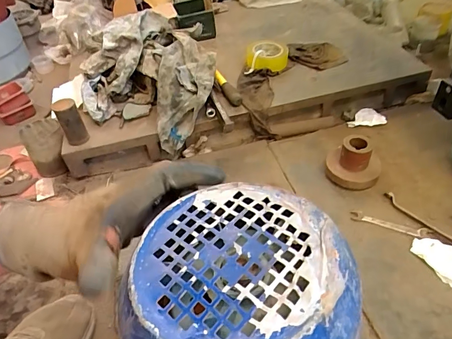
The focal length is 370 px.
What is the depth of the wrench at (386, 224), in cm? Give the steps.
Edges: (350, 214), (432, 235)
Physical size parallel to the image plane ≈ 17.0 cm
Size in the image = √((432 - 350)² + (235 - 214)²) = 85 px
Depth = focal length · physical size / size in the image = 370 · 17.0 / 85 = 74.0 cm
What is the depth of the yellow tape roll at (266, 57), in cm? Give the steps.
Edges: (246, 56), (288, 56)
Physical size parallel to the image plane ≈ 12.3 cm
Size in the image = 288 - 246 = 42 px
Depth = focal length · physical size / size in the image = 370 · 12.3 / 42 = 108.4 cm
